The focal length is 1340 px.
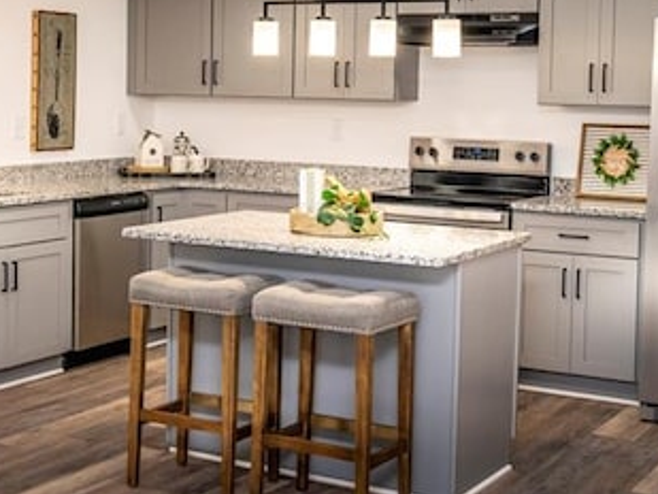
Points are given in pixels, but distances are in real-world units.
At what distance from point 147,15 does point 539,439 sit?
3.38 metres

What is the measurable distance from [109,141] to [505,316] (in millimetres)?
3249

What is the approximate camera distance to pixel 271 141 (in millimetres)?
7522

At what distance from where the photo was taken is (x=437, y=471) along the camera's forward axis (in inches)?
180

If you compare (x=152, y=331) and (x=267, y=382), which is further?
(x=152, y=331)

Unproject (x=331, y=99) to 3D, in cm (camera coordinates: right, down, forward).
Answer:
(1, -78, 706)

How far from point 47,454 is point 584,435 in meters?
2.14

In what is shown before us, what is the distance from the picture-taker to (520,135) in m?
6.84

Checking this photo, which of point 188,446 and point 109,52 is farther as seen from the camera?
point 109,52

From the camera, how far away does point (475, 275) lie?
458 centimetres

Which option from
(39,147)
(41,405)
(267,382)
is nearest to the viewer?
(267,382)

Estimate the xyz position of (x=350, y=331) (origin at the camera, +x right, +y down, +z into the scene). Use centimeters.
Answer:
(6, 26, 420)

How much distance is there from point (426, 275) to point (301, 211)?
533mm

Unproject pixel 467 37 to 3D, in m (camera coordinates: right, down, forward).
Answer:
(0.67, -1.02, 6.51)

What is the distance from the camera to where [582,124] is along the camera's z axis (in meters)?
6.65

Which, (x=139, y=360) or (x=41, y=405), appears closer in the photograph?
(x=139, y=360)

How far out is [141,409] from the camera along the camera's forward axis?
467 centimetres

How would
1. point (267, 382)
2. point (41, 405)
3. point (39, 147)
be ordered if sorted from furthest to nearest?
1. point (39, 147)
2. point (41, 405)
3. point (267, 382)

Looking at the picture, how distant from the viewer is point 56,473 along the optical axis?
15.7ft

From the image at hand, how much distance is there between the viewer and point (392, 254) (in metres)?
4.31

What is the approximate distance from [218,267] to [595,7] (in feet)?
8.15

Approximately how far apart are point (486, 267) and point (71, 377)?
244 centimetres

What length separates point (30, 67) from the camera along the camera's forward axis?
22.1 feet
